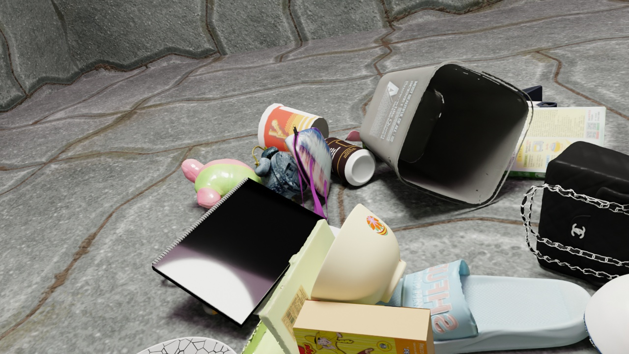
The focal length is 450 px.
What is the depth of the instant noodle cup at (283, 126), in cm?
103.0
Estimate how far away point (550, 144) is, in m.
0.76
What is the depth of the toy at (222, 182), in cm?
89.3
